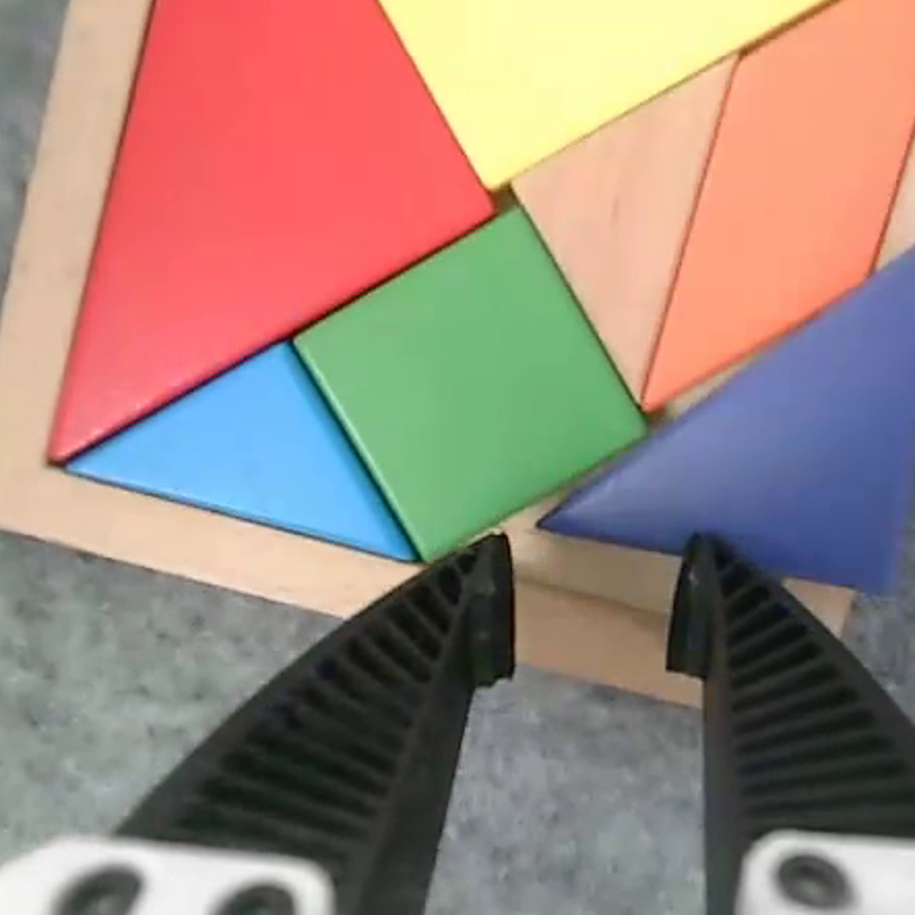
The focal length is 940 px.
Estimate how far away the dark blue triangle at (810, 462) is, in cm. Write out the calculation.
Real size ~ 3.5 cm
Edge pixels: (743, 368), (894, 578)
Size in pixels = sqrt((894 - 743)**2 + (578 - 368)**2) = 259 px
Distance = focal length * real size / size in pixels = 940 * 3.5 / 259 = 12.7 cm
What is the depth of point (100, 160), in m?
0.126
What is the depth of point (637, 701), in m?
0.141
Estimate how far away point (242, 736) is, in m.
0.088
